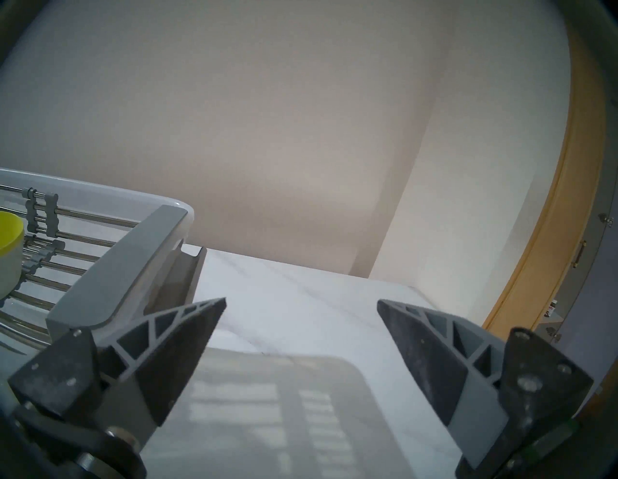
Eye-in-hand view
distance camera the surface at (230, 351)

Close to 389 millimetres.

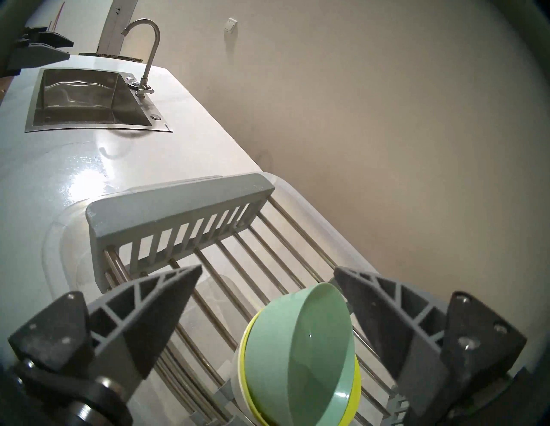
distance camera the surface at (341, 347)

Close to 188 millimetres.

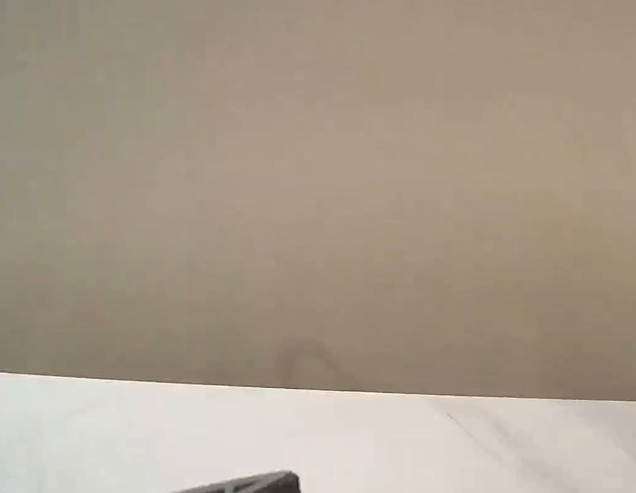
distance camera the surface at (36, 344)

Close to 1158 millimetres.

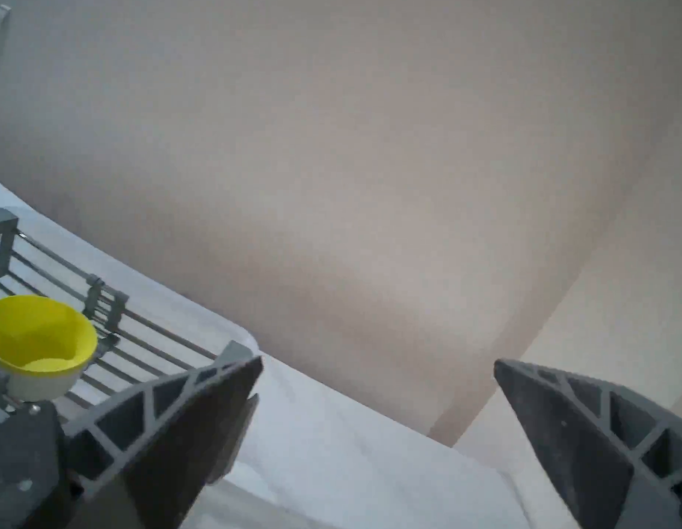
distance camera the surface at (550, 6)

Close to 860 millimetres.

